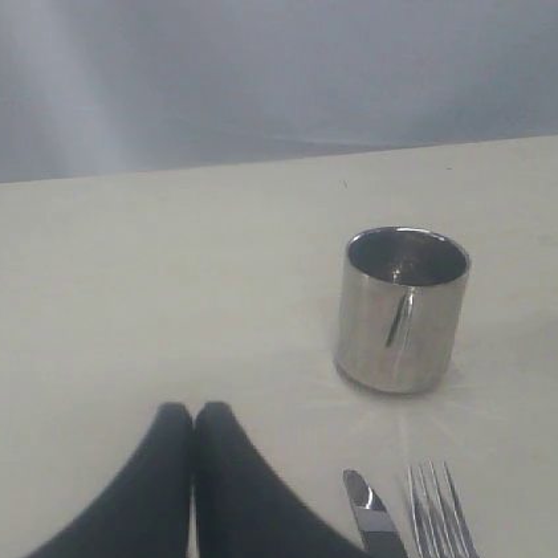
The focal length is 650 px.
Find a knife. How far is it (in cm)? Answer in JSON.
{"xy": [378, 530], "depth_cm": 30.8}
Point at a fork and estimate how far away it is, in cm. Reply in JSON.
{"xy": [443, 536], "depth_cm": 30.2}
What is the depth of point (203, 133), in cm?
78.8
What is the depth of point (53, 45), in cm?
71.2
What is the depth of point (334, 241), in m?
0.547
